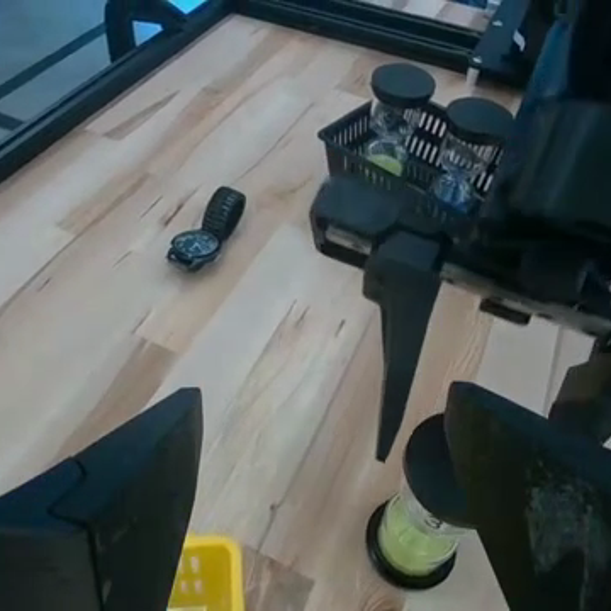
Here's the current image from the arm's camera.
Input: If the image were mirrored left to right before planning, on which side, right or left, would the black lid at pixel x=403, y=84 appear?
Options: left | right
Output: left
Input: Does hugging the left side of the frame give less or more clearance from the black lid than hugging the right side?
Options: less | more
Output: more
